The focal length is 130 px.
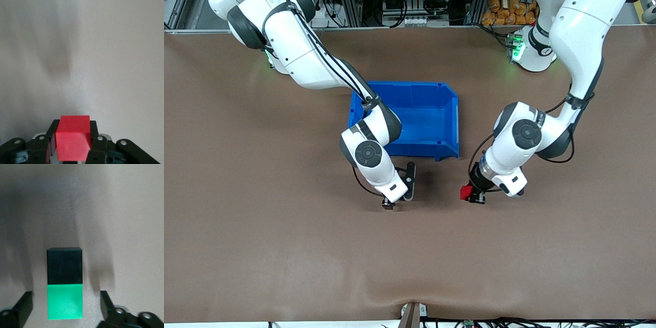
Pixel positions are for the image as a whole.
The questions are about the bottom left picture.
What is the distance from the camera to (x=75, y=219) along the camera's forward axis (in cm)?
16.2

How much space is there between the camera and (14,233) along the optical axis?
0.157 meters

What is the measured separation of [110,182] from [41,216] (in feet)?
0.310

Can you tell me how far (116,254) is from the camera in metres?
0.167

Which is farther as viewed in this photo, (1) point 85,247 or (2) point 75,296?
(1) point 85,247

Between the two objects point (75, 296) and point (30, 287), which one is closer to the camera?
point (75, 296)

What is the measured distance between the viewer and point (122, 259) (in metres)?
0.168

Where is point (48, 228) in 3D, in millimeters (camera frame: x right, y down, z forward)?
(-41, -22, 160)

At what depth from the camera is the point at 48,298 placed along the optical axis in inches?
4.77

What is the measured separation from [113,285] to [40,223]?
119mm

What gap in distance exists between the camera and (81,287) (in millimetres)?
124

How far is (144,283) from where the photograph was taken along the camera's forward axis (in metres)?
0.171

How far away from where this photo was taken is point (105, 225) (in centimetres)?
16.5

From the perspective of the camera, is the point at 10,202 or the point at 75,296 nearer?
the point at 75,296

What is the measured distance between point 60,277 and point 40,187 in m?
0.112

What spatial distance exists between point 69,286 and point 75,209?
0.091m

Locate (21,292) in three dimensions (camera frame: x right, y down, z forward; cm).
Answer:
(-7.5, 5.7, 15.9)
